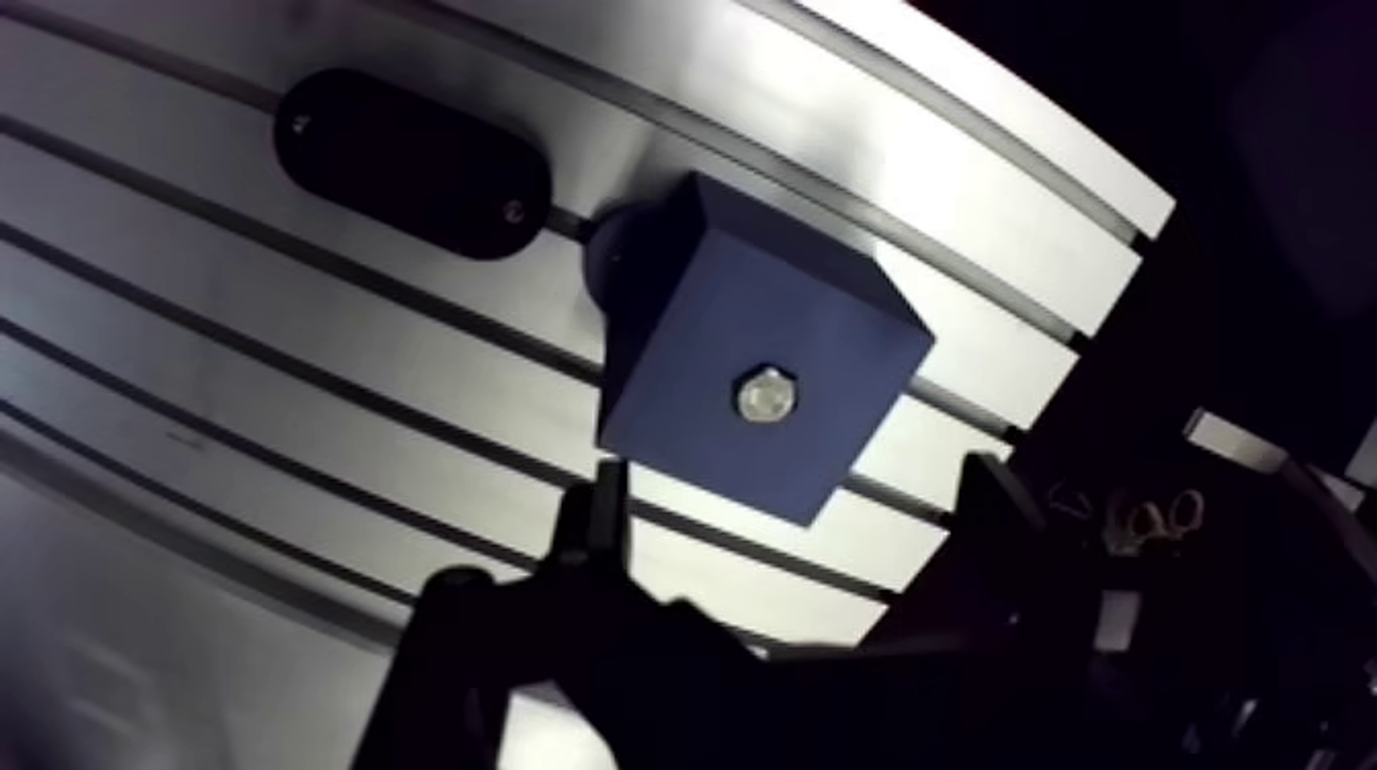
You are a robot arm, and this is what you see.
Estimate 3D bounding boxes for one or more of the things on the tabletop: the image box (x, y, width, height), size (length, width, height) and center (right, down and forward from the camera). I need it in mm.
- blue box: [598, 174, 336, 350], [82, 76, 72], [16, -19, 252] mm

